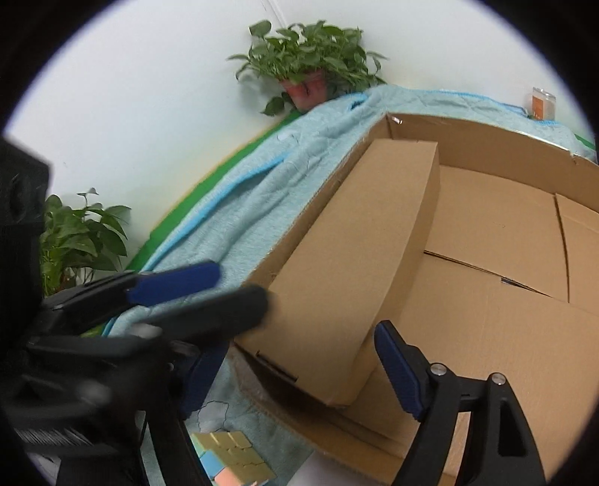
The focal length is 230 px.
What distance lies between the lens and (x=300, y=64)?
46.6 cm

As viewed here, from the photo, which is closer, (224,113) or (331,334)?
(331,334)

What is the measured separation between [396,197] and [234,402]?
0.824 feet

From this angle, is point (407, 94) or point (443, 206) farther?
point (407, 94)

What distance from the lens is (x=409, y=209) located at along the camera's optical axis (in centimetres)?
17.1

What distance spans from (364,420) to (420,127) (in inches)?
13.75

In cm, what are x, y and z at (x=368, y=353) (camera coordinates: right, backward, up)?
(4.4, -13.5, -6.2)

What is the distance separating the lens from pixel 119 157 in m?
0.415

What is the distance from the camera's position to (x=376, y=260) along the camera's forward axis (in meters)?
0.154

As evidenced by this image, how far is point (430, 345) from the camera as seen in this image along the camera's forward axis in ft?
0.523

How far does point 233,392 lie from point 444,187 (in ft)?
1.157

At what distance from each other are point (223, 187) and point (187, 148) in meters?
0.334

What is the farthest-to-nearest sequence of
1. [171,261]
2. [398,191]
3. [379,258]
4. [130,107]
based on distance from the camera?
1. [130,107]
2. [171,261]
3. [398,191]
4. [379,258]

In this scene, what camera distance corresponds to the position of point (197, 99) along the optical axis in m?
0.516

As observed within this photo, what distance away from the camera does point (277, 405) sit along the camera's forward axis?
0.420ft

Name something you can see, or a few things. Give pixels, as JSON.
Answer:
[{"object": "carton", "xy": [487, 138]}, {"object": "pastel cube puzzle", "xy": [232, 460]}]

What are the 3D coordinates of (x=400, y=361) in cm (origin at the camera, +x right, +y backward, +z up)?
(4.0, -8.1, -4.2)

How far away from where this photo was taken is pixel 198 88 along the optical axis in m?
0.501
